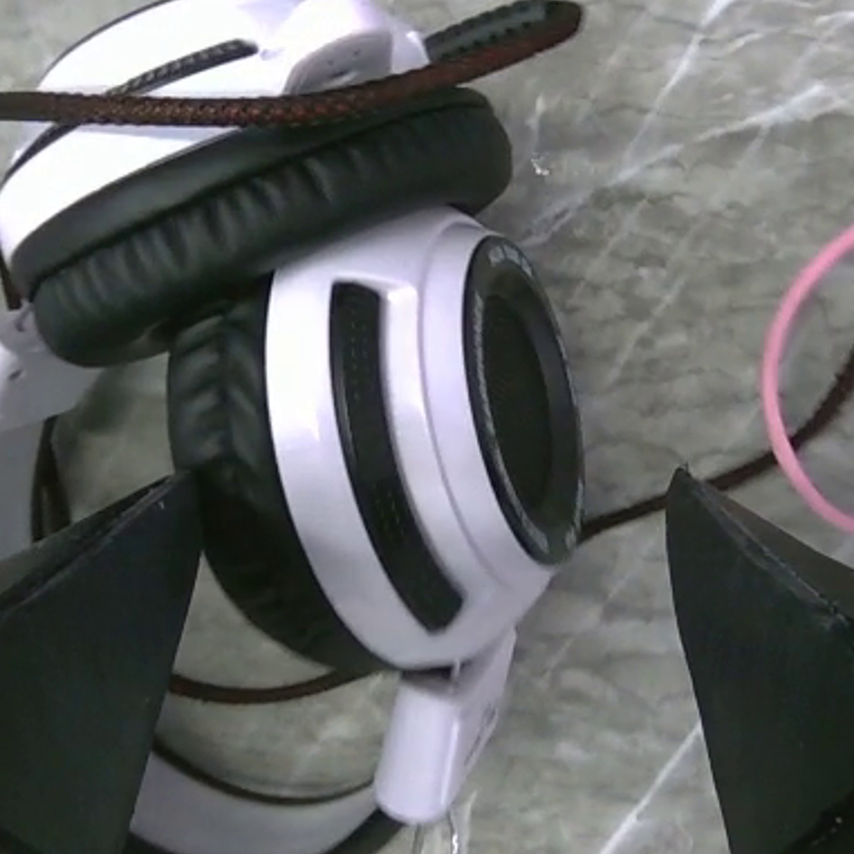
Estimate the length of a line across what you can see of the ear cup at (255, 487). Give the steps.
Physical size ≈ 6.4 cm
Endpoints: (205, 317), (306, 657)
Size in pixels = sqrt((306 - 205)^2 + (657 - 317)^2) = 355 px
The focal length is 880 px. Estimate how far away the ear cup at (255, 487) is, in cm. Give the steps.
Distance = focal length * physical size / size in pixels = 880 * 6.4 / 355 = 15.9 cm
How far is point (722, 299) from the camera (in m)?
0.221
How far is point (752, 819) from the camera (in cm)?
10.5
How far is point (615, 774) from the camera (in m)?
0.241
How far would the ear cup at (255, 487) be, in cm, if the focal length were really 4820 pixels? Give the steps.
Distance = focal length * physical size / size in pixels = 4820 * 6.4 / 355 = 86.9 cm
